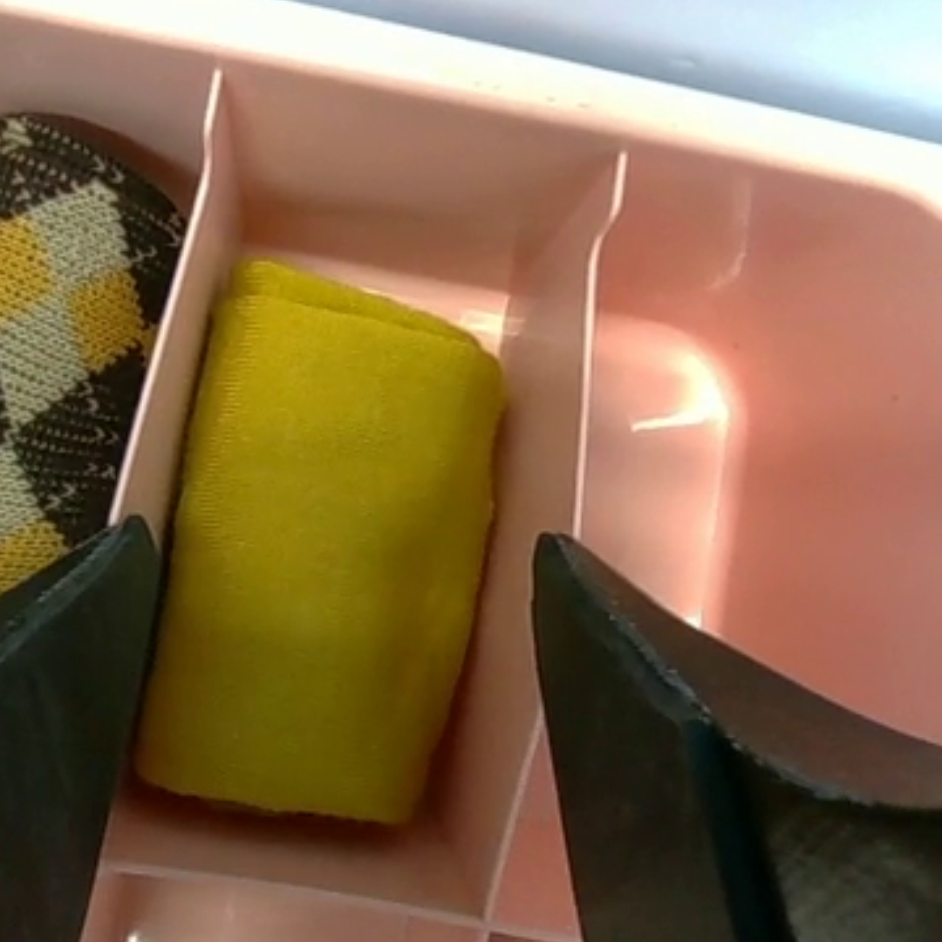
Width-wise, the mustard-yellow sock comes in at 5 cm.
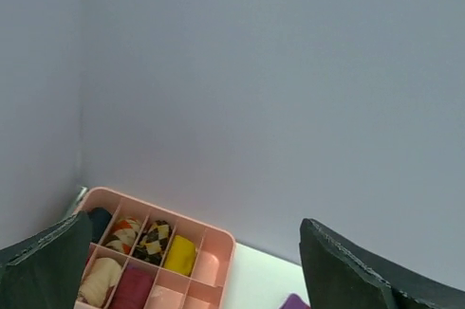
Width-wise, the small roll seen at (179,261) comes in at 6 cm.
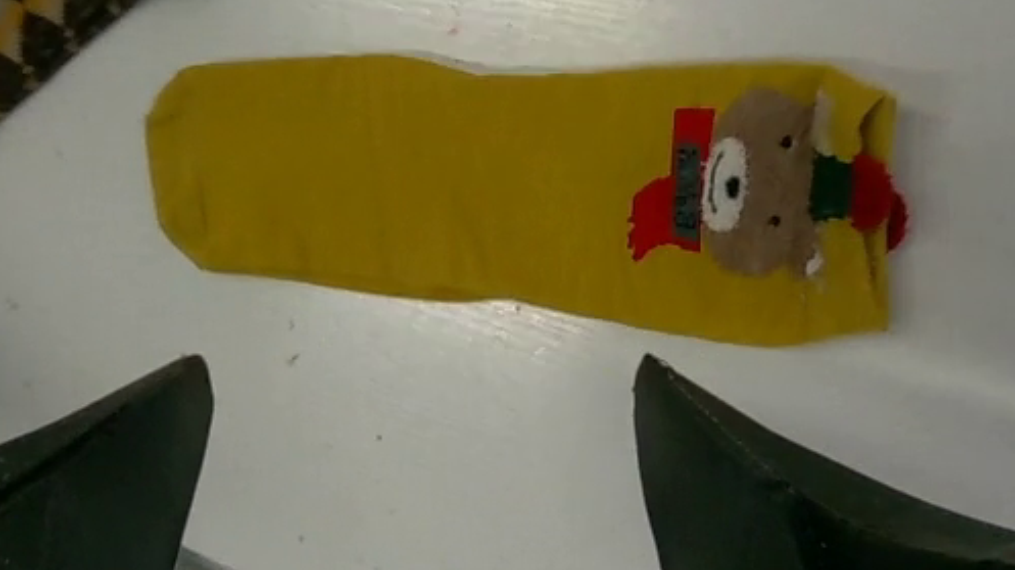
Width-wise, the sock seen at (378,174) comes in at 8 cm.
